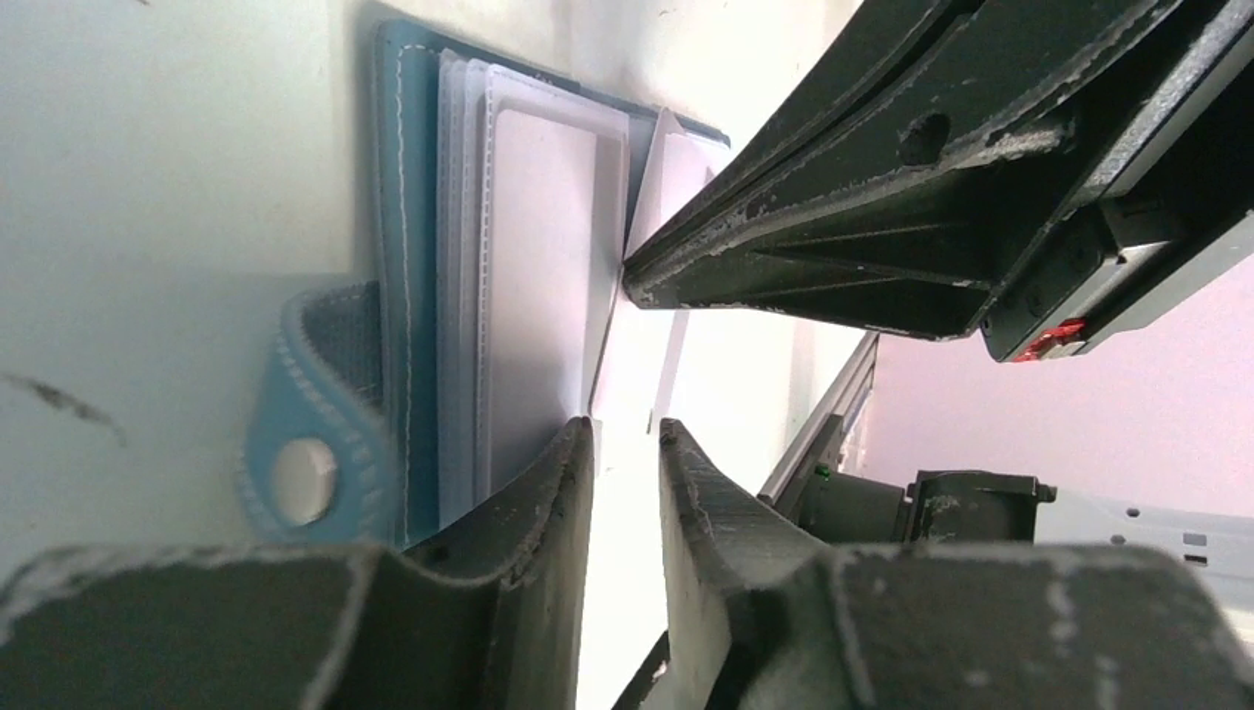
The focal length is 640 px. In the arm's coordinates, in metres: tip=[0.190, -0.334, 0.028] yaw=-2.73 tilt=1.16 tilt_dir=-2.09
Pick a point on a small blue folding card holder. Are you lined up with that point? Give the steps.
Small blue folding card holder: pixel (337, 481)
Going straight down, the gripper lands at: (542, 415)
Gap right in the picture ≈ -0.069 m
Gap up in the picture ≈ 0.019 m, after correcting for the viewing angle (in raw pixels, the point is below the landing spot)
Picture right, in the arm's axes = (cos(yaw), sin(yaw)) = (cos(-2.73), sin(-2.73)) = (-0.916, -0.400)
Picture up, in the arm's axes = (-sin(yaw), cos(yaw)) = (0.400, -0.916)
Move = gap right * picture right + gap up * picture up = -0.069 * (-0.916, -0.400) + 0.019 * (0.400, -0.916) = (0.071, 0.010) m
Goal = tip + move = (0.190, -0.334) + (0.071, 0.010) = (0.261, -0.324) m
Length of the move = sqrt(0.071^2 + 0.010^2) = 0.072 m
Lined up (within 0.02 m)? 0.072 >= 0.02, so no
